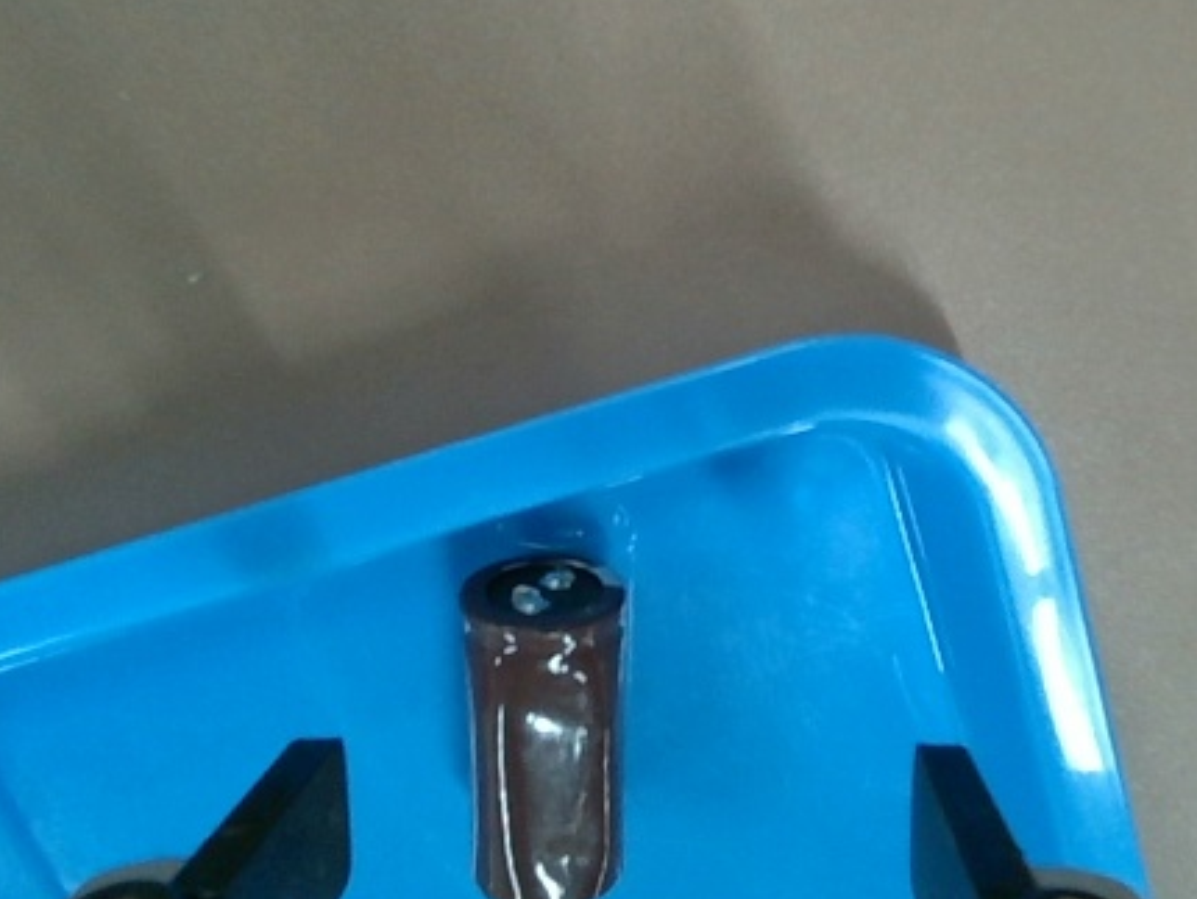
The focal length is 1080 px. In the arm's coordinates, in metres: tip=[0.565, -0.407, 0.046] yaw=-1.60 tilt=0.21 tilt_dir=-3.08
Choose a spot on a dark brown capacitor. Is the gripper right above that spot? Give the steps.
Dark brown capacitor: pixel (549, 741)
Going straight down, the gripper lands at: (635, 691)
Error right in the picture ≈ -0.015 m
Error up in the picture ≈ -0.004 m
Picture right, in the arm's axes = (cos(yaw), sin(yaw)) = (cos(-1.60), sin(-1.60)) = (-0.029, -1.000)
Picture up, in the arm's axes = (-sin(yaw), cos(yaw)) = (1.000, -0.029)
Move = error right × picture right + error up × picture up = -0.015 × (-0.029, -1.000) + (-0.004) × (1.000, -0.029) = (-0.004, 0.015) m
Goal = tip + move = (0.565, -0.407) + (-0.004, 0.015) = (0.561, -0.392) m
Length of the move = √((-0.004)² + 0.015²) = 0.016 m
Lined up (within 0.02 m)? 0.016 < 0.02, so yes
